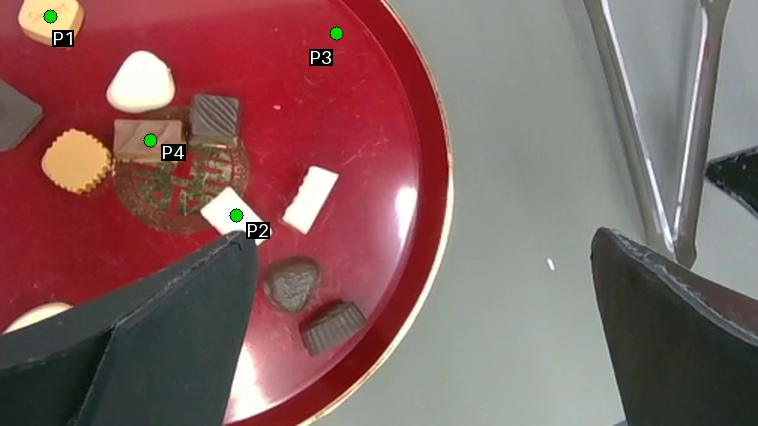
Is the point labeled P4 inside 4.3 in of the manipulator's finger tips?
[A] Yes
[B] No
[B] No
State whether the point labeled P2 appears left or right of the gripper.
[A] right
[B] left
[B] left
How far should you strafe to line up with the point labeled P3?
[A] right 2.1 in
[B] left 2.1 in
[B] left 2.1 in
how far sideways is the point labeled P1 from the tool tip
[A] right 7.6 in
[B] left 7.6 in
[B] left 7.6 in
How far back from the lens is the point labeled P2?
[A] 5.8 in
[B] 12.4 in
[B] 12.4 in
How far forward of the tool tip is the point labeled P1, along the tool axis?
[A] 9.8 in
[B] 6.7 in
[B] 6.7 in
